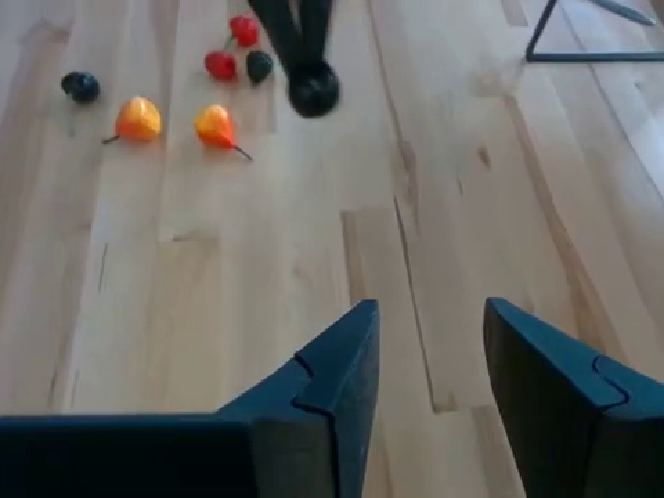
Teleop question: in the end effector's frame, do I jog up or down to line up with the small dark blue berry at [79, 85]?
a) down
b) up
b

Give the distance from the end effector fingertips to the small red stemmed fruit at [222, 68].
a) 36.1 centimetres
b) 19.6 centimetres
a

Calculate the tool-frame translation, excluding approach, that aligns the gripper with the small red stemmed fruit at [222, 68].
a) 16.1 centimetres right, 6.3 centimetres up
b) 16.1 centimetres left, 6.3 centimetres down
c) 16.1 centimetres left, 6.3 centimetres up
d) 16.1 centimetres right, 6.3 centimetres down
c

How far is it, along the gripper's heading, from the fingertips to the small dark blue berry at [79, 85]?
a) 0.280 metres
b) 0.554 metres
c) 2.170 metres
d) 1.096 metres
a

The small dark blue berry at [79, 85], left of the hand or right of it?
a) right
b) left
b

